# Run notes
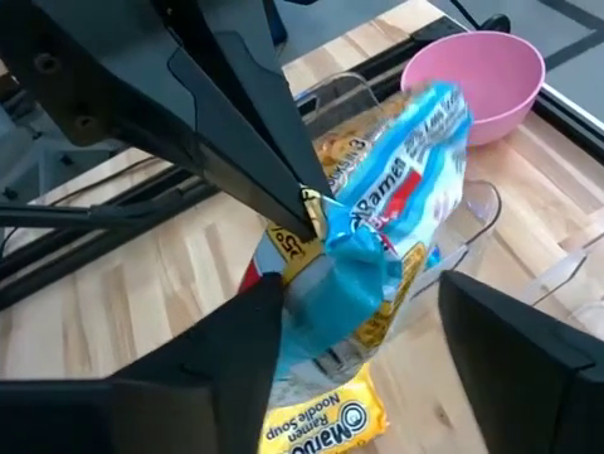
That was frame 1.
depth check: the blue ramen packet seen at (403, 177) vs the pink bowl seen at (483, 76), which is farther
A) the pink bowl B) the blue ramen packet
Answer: A) the pink bowl
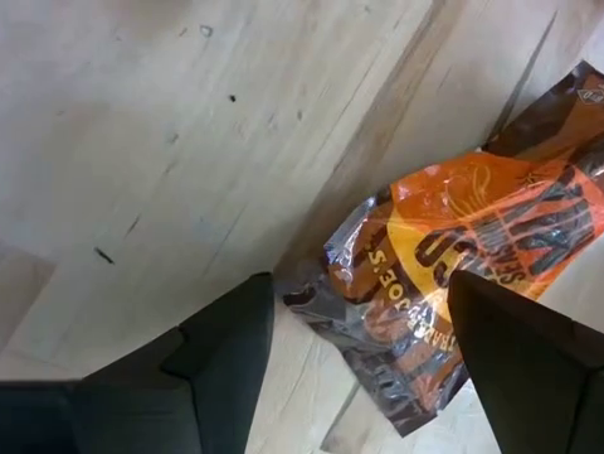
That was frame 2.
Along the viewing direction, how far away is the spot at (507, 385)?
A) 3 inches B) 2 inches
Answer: A) 3 inches
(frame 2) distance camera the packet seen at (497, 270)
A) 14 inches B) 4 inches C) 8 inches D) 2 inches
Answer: B) 4 inches
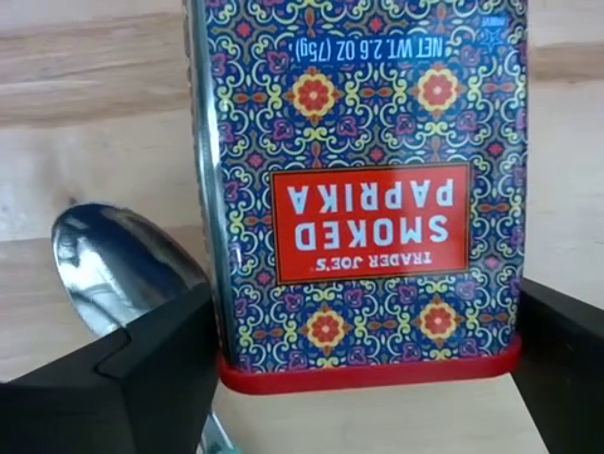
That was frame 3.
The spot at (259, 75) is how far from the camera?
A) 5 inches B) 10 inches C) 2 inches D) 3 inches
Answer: D) 3 inches
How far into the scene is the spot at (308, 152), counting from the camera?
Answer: 3 inches
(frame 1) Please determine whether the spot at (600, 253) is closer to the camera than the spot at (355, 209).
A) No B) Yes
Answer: A) No
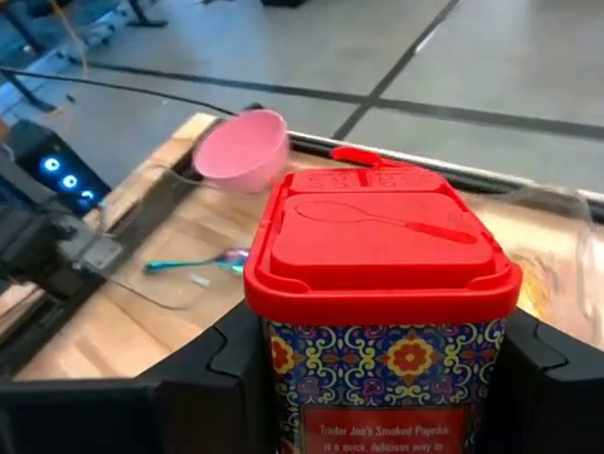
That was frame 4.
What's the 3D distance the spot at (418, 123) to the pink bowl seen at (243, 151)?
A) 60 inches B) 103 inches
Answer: A) 60 inches
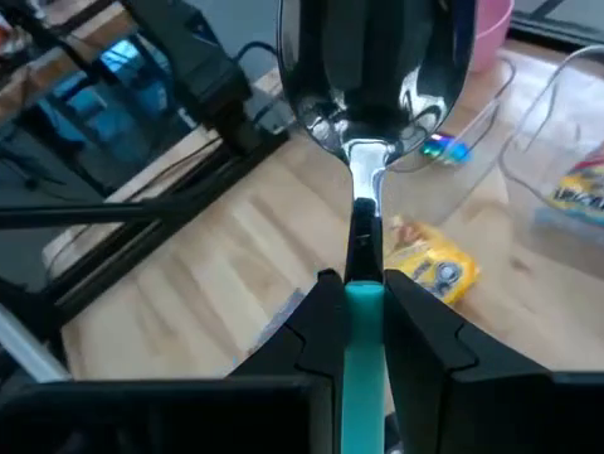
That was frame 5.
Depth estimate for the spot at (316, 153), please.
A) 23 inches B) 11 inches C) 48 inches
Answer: A) 23 inches
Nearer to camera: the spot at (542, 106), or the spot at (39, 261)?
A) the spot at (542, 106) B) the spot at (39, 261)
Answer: A) the spot at (542, 106)
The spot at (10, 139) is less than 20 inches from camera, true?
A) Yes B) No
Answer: B) No
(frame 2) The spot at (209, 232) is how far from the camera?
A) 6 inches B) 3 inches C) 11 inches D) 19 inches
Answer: B) 3 inches
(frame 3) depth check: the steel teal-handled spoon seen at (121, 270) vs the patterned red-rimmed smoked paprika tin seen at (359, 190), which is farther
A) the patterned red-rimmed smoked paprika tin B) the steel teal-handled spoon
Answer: B) the steel teal-handled spoon
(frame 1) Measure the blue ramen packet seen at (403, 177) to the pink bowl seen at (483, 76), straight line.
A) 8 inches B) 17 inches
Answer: B) 17 inches
